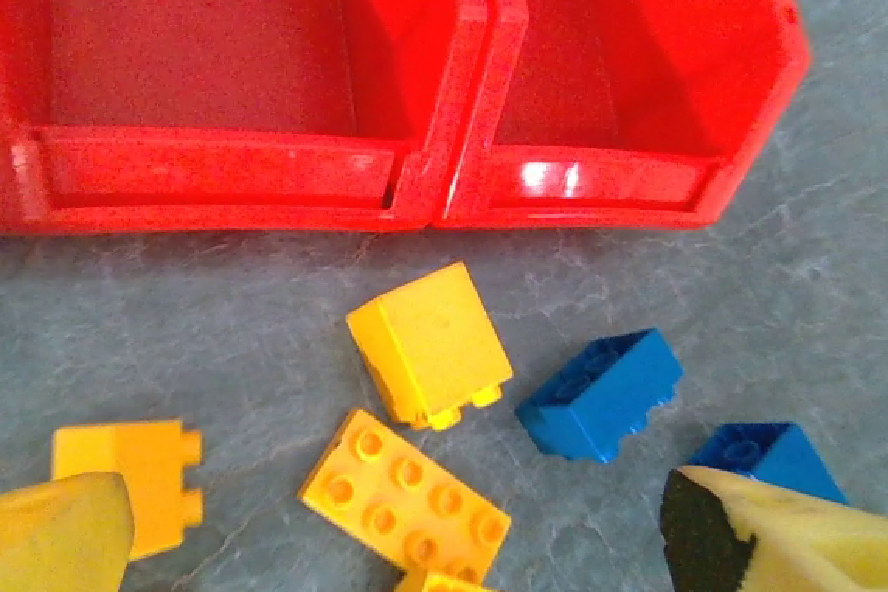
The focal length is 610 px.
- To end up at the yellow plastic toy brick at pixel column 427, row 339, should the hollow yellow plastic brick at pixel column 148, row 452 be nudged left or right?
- right
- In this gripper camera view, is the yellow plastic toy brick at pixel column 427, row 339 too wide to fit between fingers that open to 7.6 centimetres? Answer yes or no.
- no
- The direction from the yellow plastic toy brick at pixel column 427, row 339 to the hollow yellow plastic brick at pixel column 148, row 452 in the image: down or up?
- down
